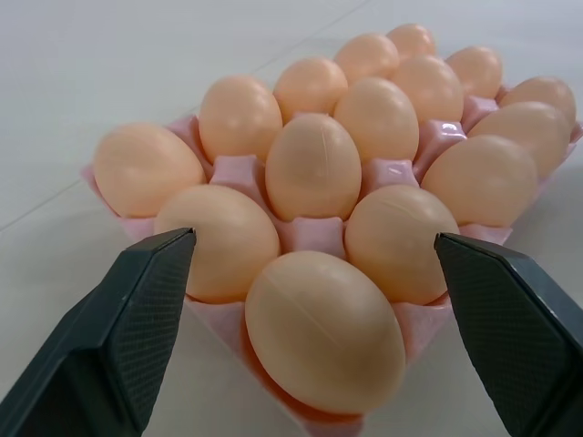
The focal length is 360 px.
spatial distance the surface at (x=182, y=203) to the surface at (x=370, y=93) - 89 mm.
camera distance difference the surface at (x=482, y=151) vs the surface at (x=138, y=311) - 64 mm.
sensor-to-surface at (x=370, y=93) distance - 148 mm.
the surface at (x=485, y=383) camera depth - 75 mm.
the surface at (x=399, y=213) depth - 108 mm.
distance from camera to the surface at (x=475, y=208) - 127 mm.
depth reading for the surface at (x=182, y=203) - 110 mm.
